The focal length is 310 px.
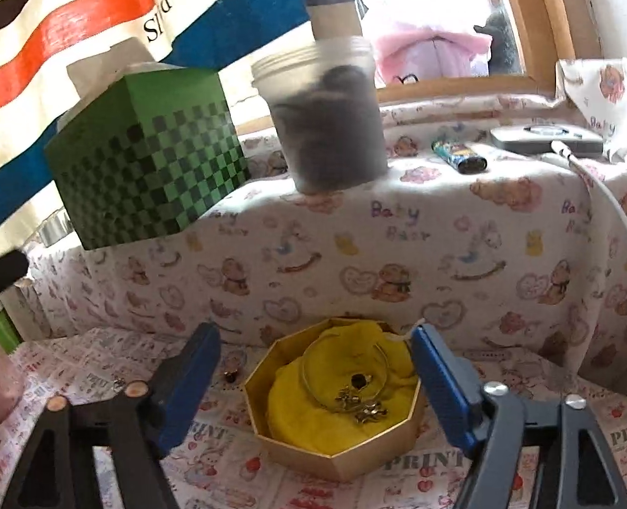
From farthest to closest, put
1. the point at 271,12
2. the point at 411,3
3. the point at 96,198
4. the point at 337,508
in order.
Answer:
the point at 411,3, the point at 96,198, the point at 271,12, the point at 337,508

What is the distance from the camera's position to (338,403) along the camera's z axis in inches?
7.83

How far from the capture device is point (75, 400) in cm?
24.4

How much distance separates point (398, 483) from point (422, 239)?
0.155m

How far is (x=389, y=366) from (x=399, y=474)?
0.078 m

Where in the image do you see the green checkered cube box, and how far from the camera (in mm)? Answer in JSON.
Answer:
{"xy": [144, 158], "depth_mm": 194}

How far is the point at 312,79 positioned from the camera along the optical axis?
17.4 cm

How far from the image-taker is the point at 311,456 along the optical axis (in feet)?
0.471

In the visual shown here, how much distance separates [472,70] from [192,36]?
1.127 feet

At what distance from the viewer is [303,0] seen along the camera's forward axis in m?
0.153

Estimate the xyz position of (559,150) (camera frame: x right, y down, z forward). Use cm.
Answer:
(16.9, -7.0, 15.0)

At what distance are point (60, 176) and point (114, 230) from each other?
0.097 m

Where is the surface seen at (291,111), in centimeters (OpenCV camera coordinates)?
(-1.6, -9.8, 19.3)

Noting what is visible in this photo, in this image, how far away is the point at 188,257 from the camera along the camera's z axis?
0.261 metres

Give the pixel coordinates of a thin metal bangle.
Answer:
[344, 373]

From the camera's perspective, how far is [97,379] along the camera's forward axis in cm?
27.9

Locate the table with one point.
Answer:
[369, 508]

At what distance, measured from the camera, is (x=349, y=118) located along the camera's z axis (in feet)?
0.624

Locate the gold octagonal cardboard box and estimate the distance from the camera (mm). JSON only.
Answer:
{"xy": [336, 408], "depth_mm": 194}

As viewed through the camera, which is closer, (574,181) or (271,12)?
(574,181)

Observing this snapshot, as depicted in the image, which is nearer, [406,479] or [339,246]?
[406,479]
